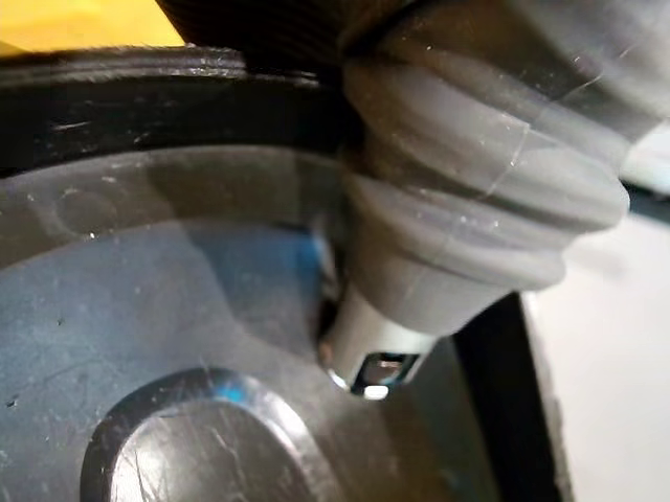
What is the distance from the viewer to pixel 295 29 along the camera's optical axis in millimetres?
95

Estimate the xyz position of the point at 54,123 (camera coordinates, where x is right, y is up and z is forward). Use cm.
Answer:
(-6.3, 3.0, 6.8)

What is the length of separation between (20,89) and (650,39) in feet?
0.345

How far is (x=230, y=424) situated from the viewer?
95 millimetres

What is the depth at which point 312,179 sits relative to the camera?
4.13 inches

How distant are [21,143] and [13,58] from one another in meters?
0.021

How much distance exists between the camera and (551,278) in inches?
2.81

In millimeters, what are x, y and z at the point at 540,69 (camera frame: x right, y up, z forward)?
(30, 29, 48)

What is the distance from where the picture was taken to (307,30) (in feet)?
0.307

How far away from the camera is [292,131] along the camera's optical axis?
0.093 meters

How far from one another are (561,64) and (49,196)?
0.372 ft

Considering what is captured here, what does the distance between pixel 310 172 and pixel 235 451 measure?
8.9cm

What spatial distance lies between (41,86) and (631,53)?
0.098 metres

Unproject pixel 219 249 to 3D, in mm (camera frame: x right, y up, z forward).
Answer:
(-41, 4, 104)

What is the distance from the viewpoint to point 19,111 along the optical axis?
61 mm

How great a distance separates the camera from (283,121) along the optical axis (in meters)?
0.089

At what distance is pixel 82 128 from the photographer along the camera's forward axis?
72 millimetres
